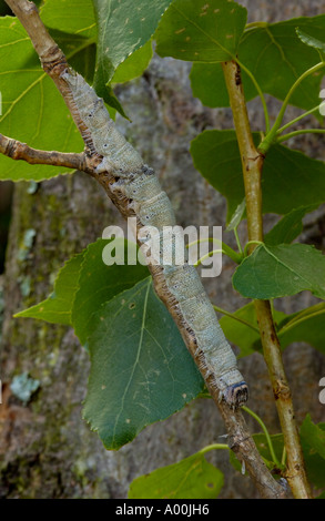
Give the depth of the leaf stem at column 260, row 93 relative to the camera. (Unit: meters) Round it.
From the viewpoint of this photo, the leaf stem at column 260, row 93 is 0.20 meters away.
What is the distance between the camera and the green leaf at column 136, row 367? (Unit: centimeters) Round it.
From the lens, the green leaf at column 136, row 367 is about 18 centimeters away.
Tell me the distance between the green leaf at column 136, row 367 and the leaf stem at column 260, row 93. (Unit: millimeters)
Measured in 3D, the distance from the green leaf at column 136, row 367 to the leaf stem at column 260, row 93 is 64 millimeters.
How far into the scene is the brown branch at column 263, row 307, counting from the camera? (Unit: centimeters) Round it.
The distance from the camera to the brown branch at column 263, row 307 is 19 centimeters.
